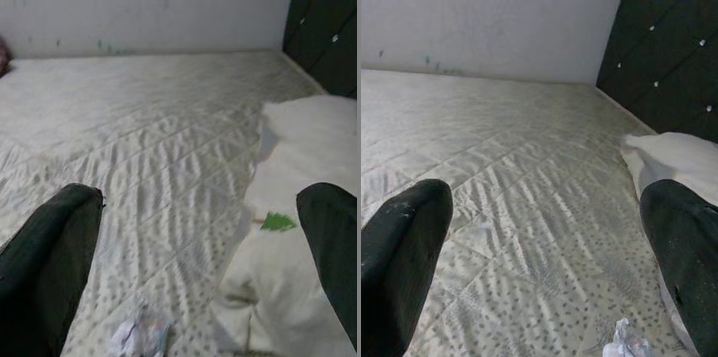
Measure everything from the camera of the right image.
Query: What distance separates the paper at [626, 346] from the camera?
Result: 43.1 cm
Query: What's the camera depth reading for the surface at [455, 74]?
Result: 131.0 cm
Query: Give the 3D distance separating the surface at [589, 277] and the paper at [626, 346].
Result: 13.7 cm
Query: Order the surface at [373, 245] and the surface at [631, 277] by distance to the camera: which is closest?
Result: the surface at [373, 245]
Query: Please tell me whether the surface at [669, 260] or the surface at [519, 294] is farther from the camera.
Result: the surface at [519, 294]
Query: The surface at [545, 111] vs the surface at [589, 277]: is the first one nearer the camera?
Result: no
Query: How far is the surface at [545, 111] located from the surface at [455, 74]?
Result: 46.7 cm
